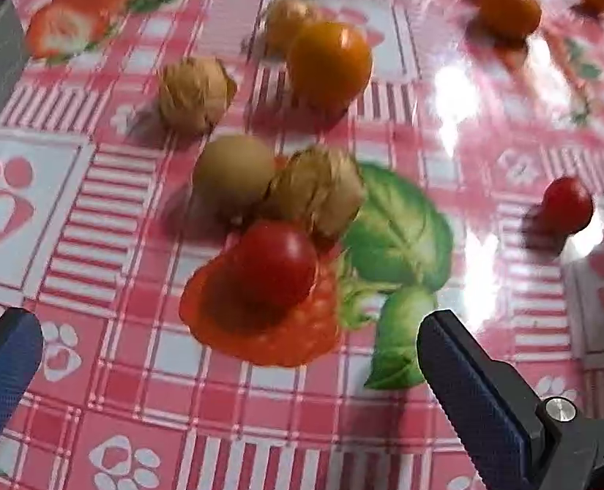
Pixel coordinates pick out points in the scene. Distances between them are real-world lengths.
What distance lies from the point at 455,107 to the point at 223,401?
15.1 centimetres

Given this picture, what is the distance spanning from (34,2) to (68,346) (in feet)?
0.686

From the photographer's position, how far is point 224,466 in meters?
0.111

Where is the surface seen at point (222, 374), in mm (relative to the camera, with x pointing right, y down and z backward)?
(-21, 37, -124)

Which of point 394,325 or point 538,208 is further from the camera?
point 538,208

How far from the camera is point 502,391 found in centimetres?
8.1

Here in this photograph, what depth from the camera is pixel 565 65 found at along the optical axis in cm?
21.6

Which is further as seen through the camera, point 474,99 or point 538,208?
point 474,99

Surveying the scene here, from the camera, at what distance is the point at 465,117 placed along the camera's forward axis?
183mm

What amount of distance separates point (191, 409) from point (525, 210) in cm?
13.8

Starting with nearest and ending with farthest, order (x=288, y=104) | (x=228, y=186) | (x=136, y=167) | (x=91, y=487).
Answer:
(x=91, y=487) < (x=228, y=186) < (x=136, y=167) < (x=288, y=104)

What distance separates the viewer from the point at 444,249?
0.494 ft

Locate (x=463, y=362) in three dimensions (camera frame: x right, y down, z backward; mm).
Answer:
(36, 26, -94)

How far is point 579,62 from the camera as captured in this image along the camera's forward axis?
22.0cm

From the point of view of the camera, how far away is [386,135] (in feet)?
0.567

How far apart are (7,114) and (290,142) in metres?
0.123

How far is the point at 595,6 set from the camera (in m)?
0.262
